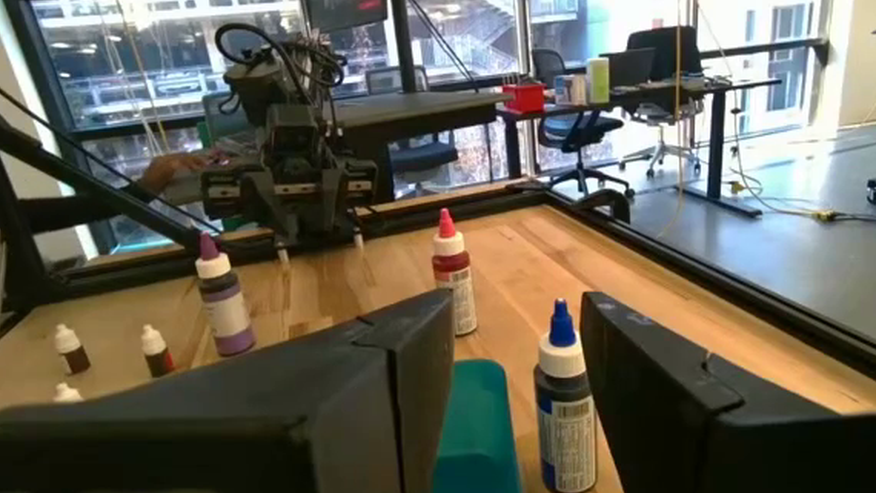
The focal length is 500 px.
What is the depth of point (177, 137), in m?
3.16
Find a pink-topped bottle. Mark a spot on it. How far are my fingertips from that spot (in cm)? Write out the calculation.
Where the fingertips would meet: at (525, 309), depth ≈ 10.9 cm
Pink-topped bottle: at (452, 257), depth ≈ 44.2 cm
Ahead = object depth − fingertip depth = 44.2 − 10.9 = 33.3 cm
Right of the fingertips ≈ -3.2 cm
Down from the fingertips ≈ 1.0 cm
Straight-line distance = √(ahead² + right² + down²) = √(33.3² + (-3.2)² + 1.0²) = 33.5 cm
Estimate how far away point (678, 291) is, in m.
0.50
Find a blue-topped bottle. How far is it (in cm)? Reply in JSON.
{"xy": [564, 401], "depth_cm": 26.7}
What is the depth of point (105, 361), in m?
0.49
